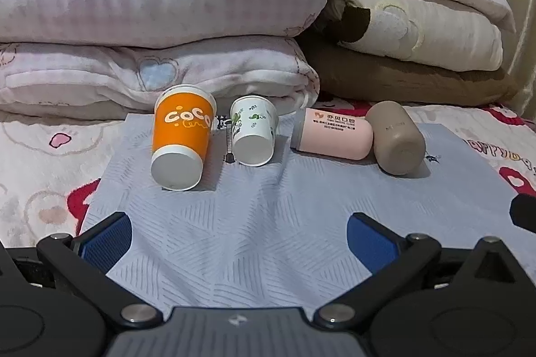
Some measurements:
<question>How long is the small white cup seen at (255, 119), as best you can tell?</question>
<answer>Around 9.9 cm long.</answer>
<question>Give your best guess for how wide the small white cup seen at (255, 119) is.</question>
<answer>I'd estimate 5.6 cm.</answer>
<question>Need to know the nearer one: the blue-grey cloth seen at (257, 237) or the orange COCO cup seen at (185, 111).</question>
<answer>The blue-grey cloth is nearer.</answer>
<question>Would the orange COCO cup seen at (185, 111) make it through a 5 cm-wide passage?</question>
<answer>No</answer>
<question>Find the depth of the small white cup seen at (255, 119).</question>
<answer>Its depth is about 43.1 cm.</answer>
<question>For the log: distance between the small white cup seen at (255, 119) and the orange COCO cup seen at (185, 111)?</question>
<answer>Just about 8.9 cm.</answer>
